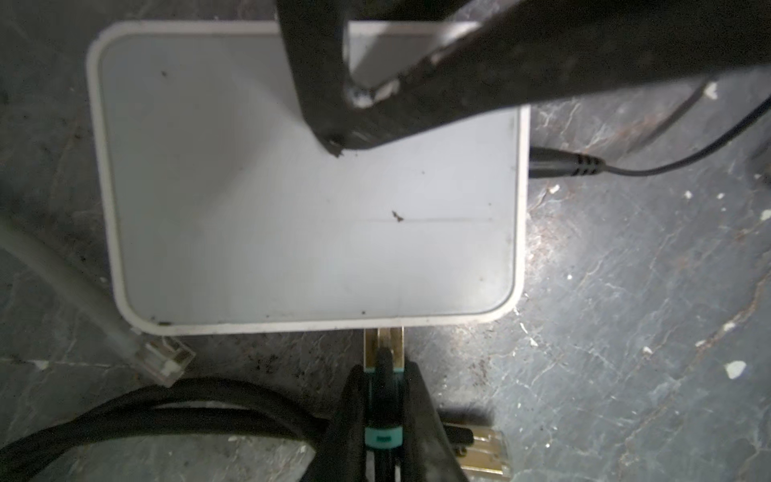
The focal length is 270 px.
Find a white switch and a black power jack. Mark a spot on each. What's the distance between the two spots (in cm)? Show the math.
White switch: pixel (308, 188), depth ≈ 7.0 cm
Black power jack: pixel (563, 165), depth ≈ 8.4 cm
Gap across the image ≈ 7.6 cm
Depth gap = 8.4 - 7.0 = 1.4 cm
Distance = √(gap across the image² + depth gap²) = √(7.6² + 1.4²) = 7.7 cm
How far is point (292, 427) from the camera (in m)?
0.090
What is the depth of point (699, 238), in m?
0.096
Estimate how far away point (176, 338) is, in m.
0.092
